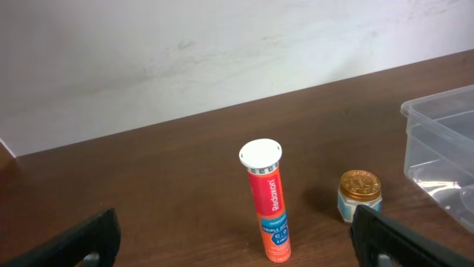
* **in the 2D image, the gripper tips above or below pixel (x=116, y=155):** below
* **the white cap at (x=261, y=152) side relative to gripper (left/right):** right
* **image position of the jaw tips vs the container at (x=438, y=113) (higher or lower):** lower
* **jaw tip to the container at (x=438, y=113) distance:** 31 cm
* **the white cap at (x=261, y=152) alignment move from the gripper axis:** 2 cm to the right, 2 cm down
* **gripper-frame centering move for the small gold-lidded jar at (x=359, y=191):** 12 cm to the right, 9 cm down
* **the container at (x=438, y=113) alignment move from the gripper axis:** 24 cm to the right, 3 cm down
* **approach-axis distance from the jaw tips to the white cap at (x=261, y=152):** 9 cm
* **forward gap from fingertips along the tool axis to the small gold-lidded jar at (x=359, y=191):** 12 cm
